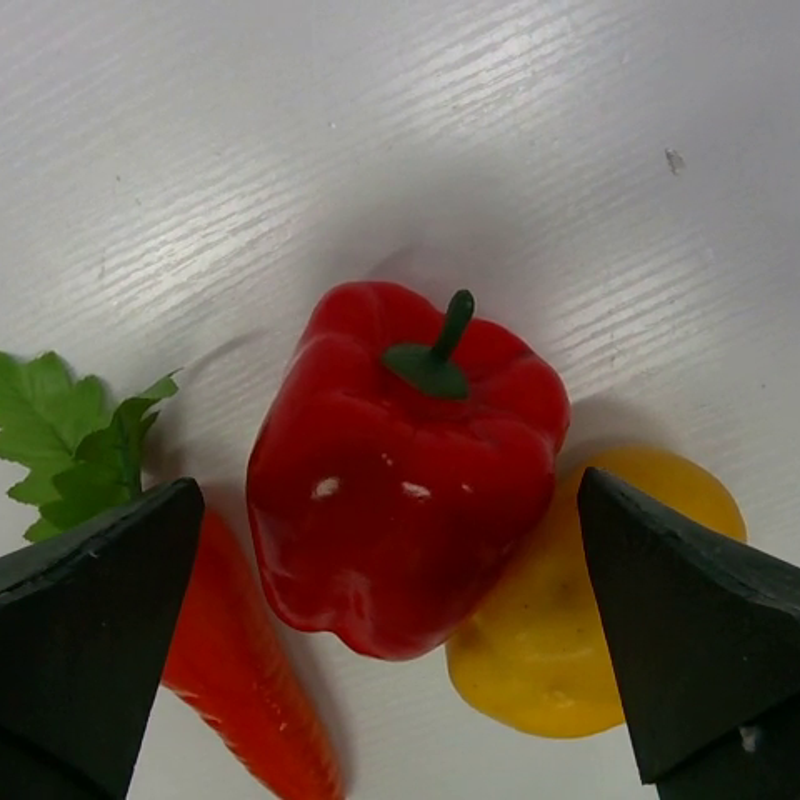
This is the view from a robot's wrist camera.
If this photo were printed on clear film and viewed from the back, would the red bell pepper at column 399, row 482 be on the left or right of the carrot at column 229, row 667?
=> Left
From the middle of the image, which direction, left or right, should a sideways sweep go so that it reaches the border having never met the carrot?
=> Right
